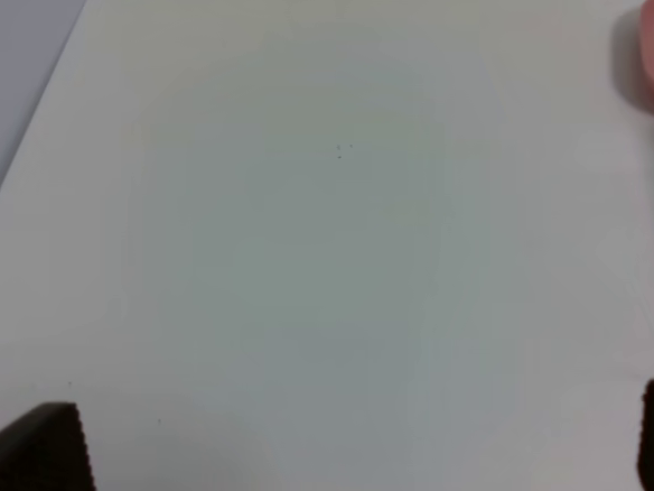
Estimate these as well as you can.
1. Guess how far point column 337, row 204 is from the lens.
about 45.1 centimeters
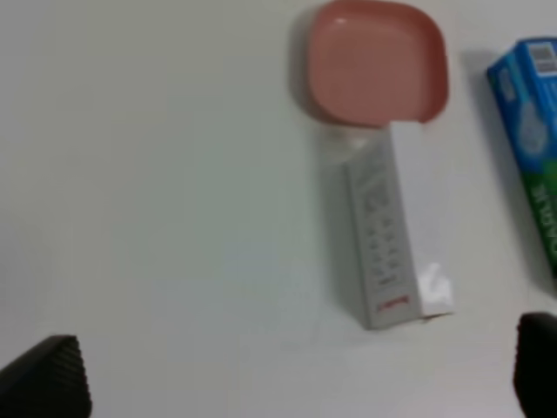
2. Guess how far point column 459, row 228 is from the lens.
about 45.1 centimeters
